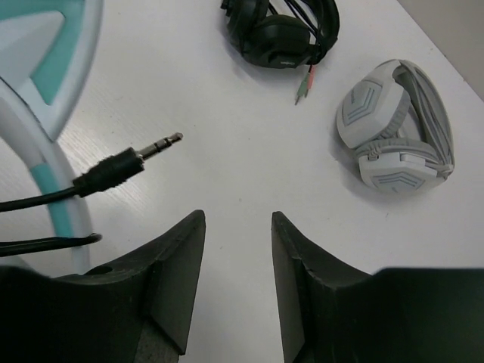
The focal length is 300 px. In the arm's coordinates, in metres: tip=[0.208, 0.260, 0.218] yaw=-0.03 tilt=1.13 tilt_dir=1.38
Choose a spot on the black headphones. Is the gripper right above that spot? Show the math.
Black headphones: pixel (273, 41)
Going straight down, the gripper lands at: (187, 236)
Offset right in the picture ≈ 0.083 m
Offset up in the picture ≈ 0.230 m
Picture right, in the arm's axes = (cos(yaw), sin(yaw)) = (cos(-0.03), sin(-0.03)) = (1.000, -0.030)
Picture up, in the arm's axes = (-sin(yaw), cos(yaw)) = (0.030, 1.000)
Move = offset right * picture right + offset up * picture up = 0.083 * (1.000, -0.030) + 0.230 * (0.030, 1.000) = (0.090, 0.228) m
Target = tip + move = (0.208, 0.260) + (0.090, 0.228) = (0.298, 0.488) m
Length of the move = sqrt(0.090^2 + 0.228^2) = 0.245 m
Lined up (within 0.02 m)? 0.245 >= 0.02, so no
